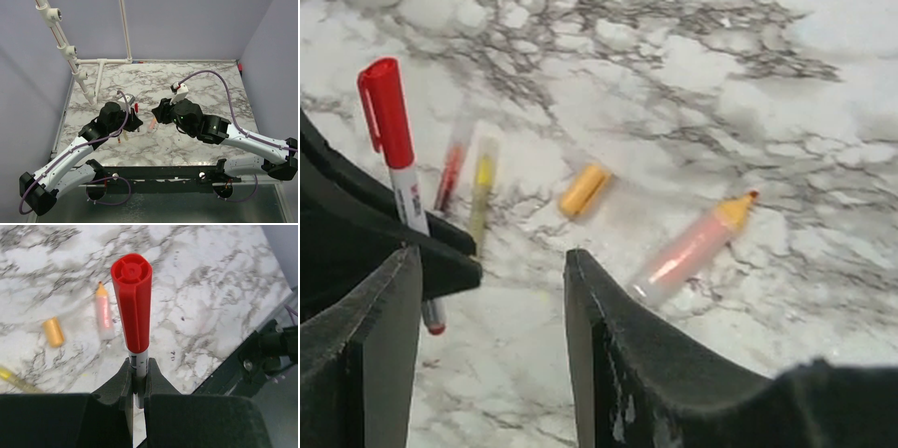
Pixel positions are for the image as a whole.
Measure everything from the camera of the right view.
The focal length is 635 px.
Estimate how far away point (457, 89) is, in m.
0.538
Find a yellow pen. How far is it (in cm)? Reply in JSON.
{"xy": [481, 188], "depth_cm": 49.5}
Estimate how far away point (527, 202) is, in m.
0.481
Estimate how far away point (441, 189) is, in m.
0.505
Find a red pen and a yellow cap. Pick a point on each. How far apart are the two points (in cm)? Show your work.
Red pen: pixel (451, 176), depth ≈ 50.9 cm
Yellow cap: pixel (585, 189), depth ≈ 44.7 cm
Gap across the image ≈ 10.1 cm
Depth gap = 50.9 - 44.7 = 6.2 cm
Distance = √(gap across the image² + depth gap²) = √(10.1² + 6.2²) = 11.9 cm
